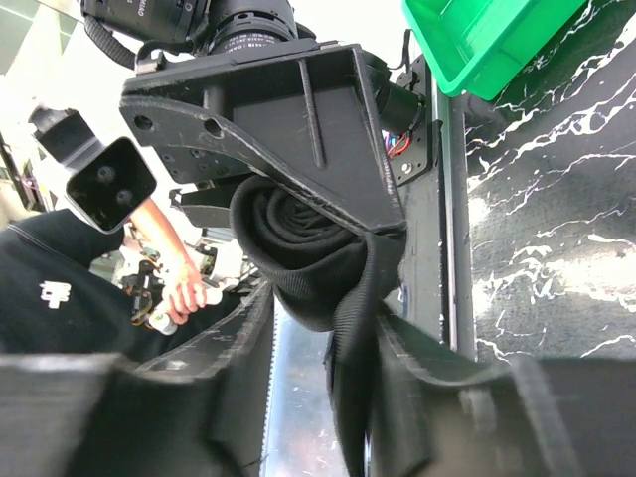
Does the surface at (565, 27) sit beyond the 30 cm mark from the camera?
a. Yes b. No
a
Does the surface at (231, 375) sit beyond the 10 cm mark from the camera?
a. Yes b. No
b
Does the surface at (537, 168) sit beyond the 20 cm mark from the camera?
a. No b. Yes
b
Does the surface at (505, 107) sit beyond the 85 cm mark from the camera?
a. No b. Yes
a
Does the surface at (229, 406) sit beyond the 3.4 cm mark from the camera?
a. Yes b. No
a
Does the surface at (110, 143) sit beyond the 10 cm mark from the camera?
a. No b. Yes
b
